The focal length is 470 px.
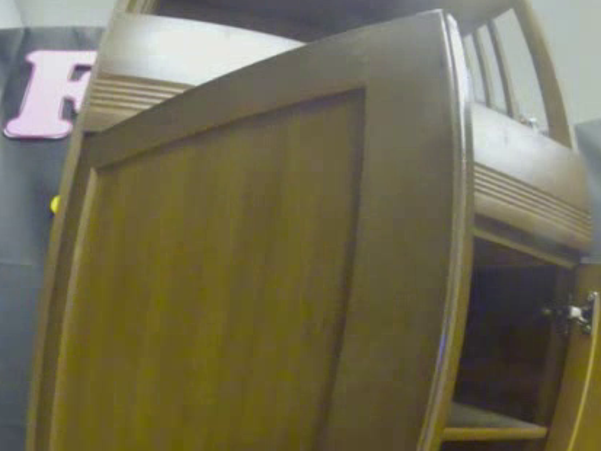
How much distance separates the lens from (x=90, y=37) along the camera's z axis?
0.632 m

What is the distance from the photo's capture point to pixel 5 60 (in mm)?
569

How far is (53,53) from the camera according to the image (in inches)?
23.61

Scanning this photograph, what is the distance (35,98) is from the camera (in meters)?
0.576
